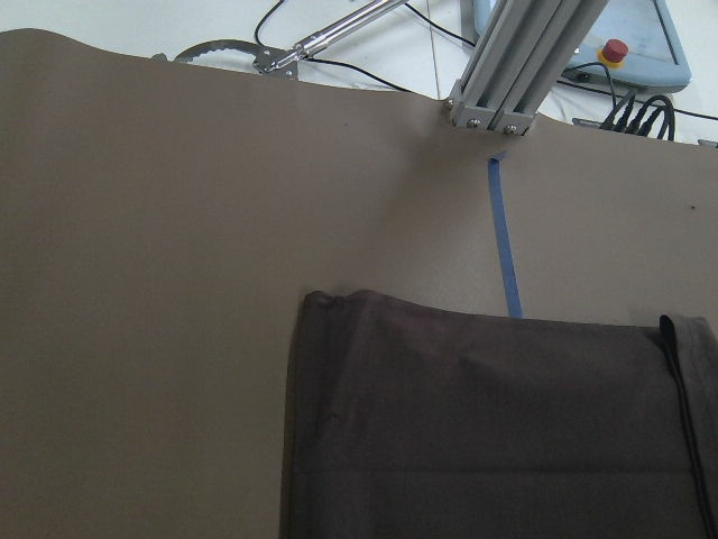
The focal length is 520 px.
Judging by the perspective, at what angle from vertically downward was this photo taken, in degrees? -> 31
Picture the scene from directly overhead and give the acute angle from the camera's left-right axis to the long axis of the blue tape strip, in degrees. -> 89
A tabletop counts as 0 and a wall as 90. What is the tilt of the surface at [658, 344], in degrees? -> 1
